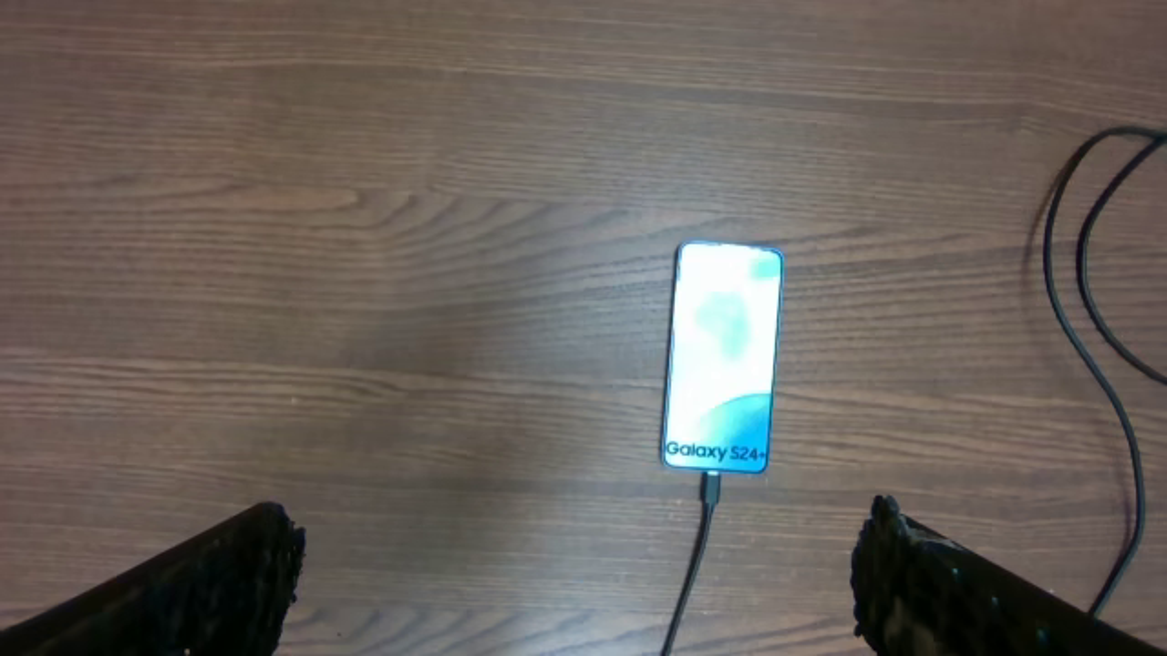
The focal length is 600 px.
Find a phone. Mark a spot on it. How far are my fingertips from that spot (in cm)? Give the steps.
Where the fingertips would meet: at (579, 538), depth ≈ 9.5 cm
Phone: at (726, 290), depth ≈ 41.3 cm
Ahead = object depth − fingertip depth = 41.3 − 9.5 = 31.8 cm
Right of the fingertips ≈ 9.9 cm
Down from the fingertips ≈ -6.1 cm
Straight-line distance = √(ahead² + right² + down²) = √(31.8² + 9.9² + (-6.1)²) = 33.9 cm
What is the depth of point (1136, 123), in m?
0.450
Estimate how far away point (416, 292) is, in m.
0.406
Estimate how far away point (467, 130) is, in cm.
41.2
